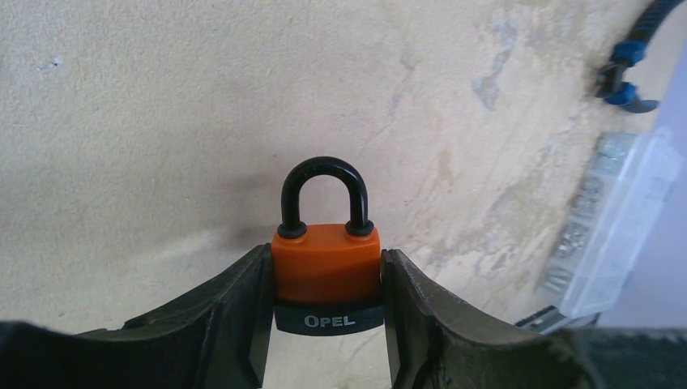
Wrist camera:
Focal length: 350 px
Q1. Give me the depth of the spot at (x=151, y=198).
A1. 14.4 cm

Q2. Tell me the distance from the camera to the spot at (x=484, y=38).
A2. 22.2 cm

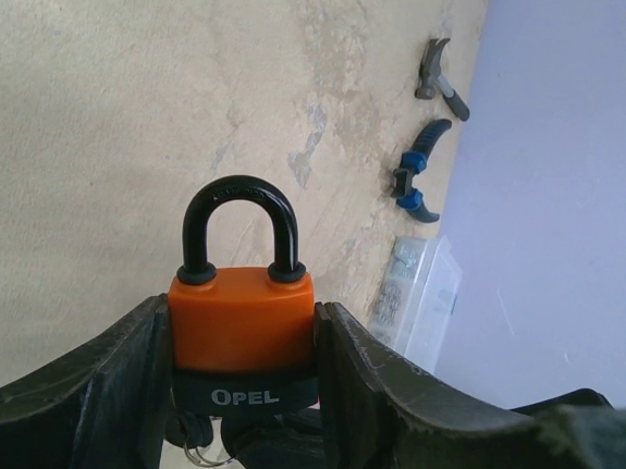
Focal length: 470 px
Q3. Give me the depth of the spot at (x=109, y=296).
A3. 20.5 cm

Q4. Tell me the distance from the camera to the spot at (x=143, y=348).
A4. 10.1 cm

